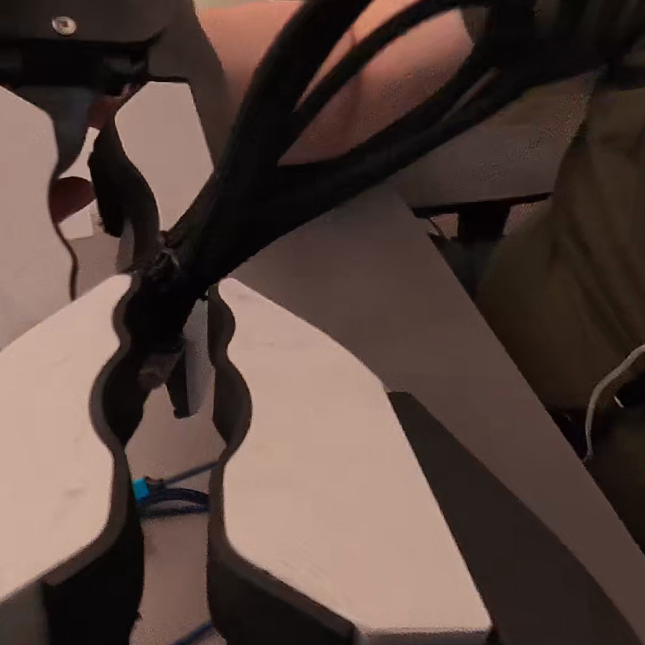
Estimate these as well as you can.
Prompt: From where this photo was taken, how far away is the point at [218, 372] in mm?
Response: 99

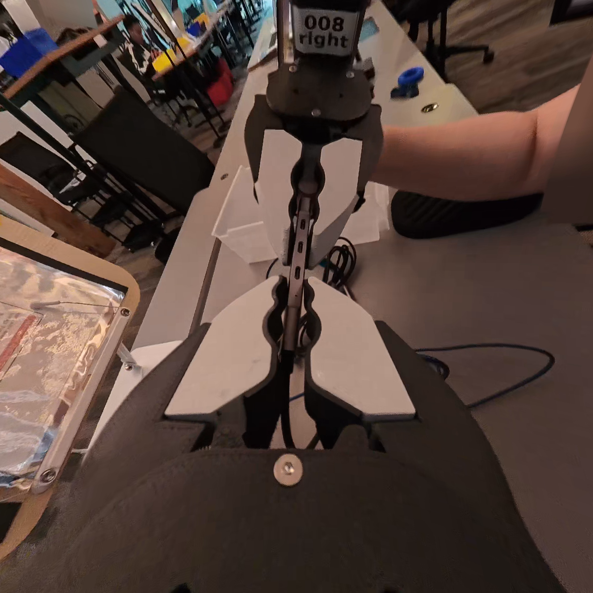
Prompt: From where this photo was taken, how far away is the point at [160, 246] in mm?
Response: 2118

